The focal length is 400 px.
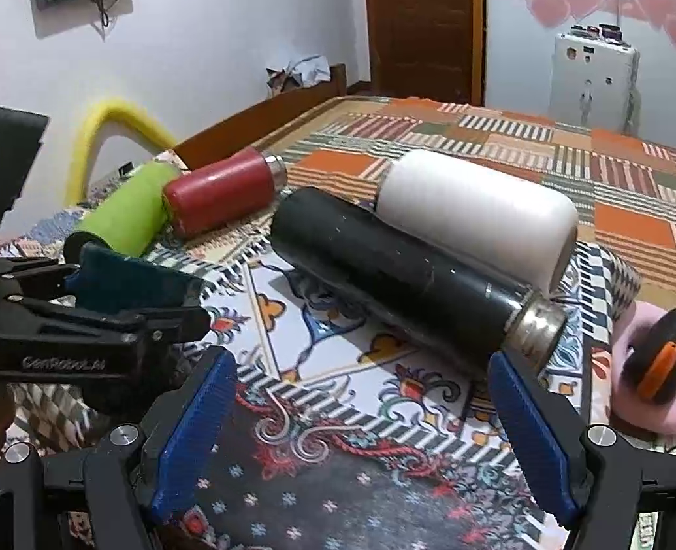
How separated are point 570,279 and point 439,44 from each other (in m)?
2.637

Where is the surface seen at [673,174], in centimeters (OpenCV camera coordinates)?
(91.0, -26.0, 79.5)

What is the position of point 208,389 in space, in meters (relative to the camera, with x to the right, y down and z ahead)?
(-0.032, 0.028, 0.092)

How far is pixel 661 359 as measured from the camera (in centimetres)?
28.5

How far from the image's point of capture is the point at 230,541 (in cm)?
15.8

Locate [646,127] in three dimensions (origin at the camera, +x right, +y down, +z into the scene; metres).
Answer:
(1.562, -0.733, 1.510)

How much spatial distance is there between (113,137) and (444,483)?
1.528 metres

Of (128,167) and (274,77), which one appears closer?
(128,167)

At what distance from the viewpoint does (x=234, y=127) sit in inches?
39.98

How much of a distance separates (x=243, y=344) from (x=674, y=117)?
2228mm

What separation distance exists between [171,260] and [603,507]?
0.375m

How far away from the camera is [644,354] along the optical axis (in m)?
0.316

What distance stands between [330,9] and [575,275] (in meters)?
2.614

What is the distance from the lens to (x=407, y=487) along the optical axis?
0.178 meters

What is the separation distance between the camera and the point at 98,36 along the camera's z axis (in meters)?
1.052

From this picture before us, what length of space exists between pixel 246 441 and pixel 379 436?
7.2 cm

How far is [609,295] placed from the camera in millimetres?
260

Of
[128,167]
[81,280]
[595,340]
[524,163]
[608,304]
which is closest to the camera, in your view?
[81,280]

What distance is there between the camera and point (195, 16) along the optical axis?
54.93 inches

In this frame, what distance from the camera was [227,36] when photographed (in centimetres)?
159.8

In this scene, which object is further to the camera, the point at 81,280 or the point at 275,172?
the point at 275,172

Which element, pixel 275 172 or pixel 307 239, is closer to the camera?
pixel 307 239

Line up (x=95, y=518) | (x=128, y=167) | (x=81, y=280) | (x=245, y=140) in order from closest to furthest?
(x=95, y=518) → (x=81, y=280) → (x=245, y=140) → (x=128, y=167)
